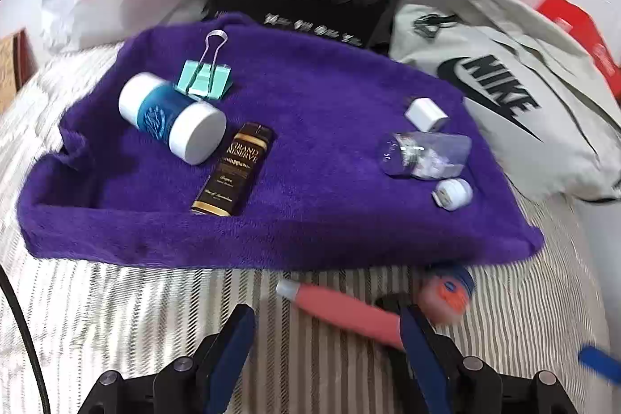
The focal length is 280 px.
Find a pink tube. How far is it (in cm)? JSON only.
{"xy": [337, 308], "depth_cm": 13.2}
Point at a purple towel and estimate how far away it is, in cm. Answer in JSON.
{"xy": [114, 197], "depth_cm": 12.4}
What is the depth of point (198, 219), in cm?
10.4
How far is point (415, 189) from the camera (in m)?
0.202
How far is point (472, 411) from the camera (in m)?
0.053
